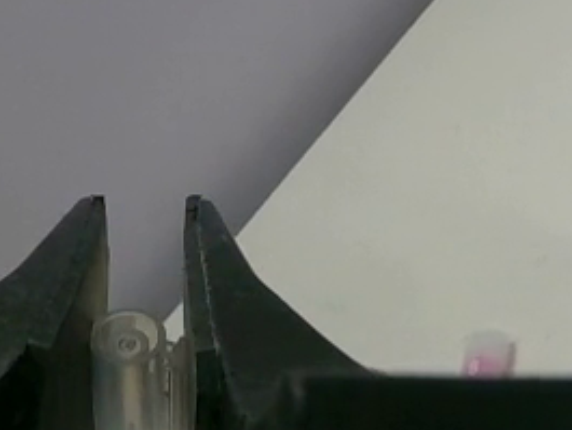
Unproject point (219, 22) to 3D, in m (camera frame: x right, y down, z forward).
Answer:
(-0.062, -0.178, 0.773)

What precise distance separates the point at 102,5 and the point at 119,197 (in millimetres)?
173

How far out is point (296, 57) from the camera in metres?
0.82

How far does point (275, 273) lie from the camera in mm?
665

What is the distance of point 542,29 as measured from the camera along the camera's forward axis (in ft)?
2.10

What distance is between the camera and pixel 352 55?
33.50 inches

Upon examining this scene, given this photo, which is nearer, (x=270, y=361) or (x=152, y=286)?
(x=270, y=361)

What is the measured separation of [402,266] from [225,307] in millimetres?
489

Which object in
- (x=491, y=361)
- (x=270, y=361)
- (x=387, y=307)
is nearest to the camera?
(x=270, y=361)

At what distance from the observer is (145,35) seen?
0.74 meters

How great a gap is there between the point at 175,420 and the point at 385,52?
0.78 metres

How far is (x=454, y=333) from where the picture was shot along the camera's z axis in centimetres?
51.5

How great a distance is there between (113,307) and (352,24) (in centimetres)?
36.1

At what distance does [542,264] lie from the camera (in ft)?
1.66

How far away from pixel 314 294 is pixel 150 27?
0.953 ft

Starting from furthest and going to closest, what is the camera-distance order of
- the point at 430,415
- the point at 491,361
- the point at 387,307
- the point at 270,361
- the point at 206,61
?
the point at 206,61, the point at 387,307, the point at 491,361, the point at 270,361, the point at 430,415

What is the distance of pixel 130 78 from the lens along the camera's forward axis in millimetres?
742

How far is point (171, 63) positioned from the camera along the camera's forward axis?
29.85 inches

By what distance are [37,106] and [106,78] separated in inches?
2.62

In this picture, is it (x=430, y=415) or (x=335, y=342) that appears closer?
(x=430, y=415)

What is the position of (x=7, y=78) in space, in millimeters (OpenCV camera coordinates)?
(-235, -114, 687)

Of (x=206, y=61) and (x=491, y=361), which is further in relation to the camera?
(x=206, y=61)

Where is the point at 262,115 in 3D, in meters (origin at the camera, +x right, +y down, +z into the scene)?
(-0.024, -0.096, 0.813)
